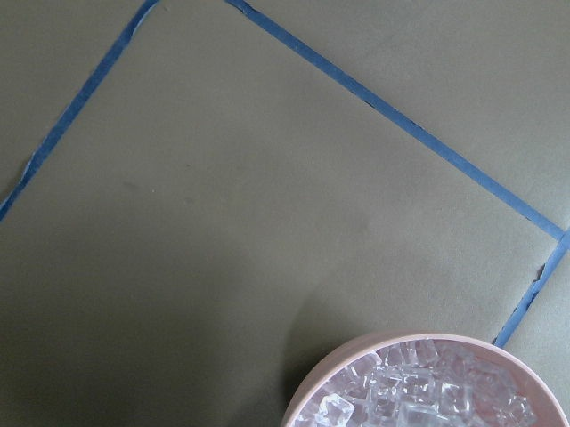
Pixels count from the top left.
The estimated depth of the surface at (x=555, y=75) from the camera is 35.9 cm.
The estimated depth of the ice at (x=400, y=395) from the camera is 29.7 cm.
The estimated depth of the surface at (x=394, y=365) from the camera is 29.9 cm.
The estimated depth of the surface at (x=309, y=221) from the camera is 34.6 cm.
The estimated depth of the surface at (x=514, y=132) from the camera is 35.8 cm.
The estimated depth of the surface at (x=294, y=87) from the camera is 34.2 cm.
